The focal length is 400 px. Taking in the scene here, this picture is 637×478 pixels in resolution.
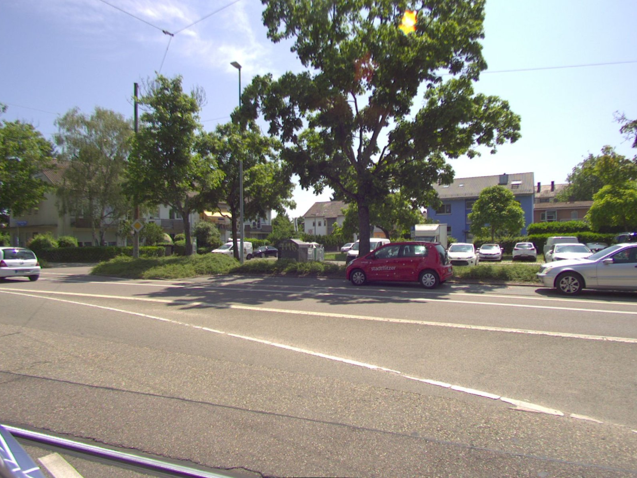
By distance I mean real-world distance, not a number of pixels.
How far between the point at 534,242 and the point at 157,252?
36.7 metres

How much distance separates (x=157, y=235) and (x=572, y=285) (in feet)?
117

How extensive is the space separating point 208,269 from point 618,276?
1579cm

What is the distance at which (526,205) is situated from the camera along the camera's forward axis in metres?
46.9

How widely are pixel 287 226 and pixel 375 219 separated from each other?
19.6 m

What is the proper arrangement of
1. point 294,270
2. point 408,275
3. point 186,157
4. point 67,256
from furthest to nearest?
point 67,256, point 186,157, point 294,270, point 408,275

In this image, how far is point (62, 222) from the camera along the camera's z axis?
3736 centimetres

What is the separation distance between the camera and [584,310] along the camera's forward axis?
8.83 meters

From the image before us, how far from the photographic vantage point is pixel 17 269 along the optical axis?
15099 mm

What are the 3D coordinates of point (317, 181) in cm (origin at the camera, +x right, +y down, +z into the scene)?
(-5, -228, 1611)

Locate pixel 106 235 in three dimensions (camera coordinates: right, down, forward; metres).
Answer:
(-21.86, -0.34, 40.76)

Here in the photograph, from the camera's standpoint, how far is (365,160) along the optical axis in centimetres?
1617

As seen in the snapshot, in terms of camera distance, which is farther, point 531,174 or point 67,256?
point 531,174

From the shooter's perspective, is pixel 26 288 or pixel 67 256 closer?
pixel 26 288

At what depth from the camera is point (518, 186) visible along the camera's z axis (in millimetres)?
49048

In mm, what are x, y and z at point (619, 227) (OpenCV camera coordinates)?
(28112, -1070, 37466)

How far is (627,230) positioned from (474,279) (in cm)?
3270

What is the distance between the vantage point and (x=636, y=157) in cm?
1287

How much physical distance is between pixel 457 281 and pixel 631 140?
22.7ft

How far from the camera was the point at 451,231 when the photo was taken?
5107cm

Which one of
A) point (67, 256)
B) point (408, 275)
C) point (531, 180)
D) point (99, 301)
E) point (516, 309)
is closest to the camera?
point (516, 309)

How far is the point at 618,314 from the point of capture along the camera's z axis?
8336 mm

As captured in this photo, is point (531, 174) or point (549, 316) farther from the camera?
point (531, 174)
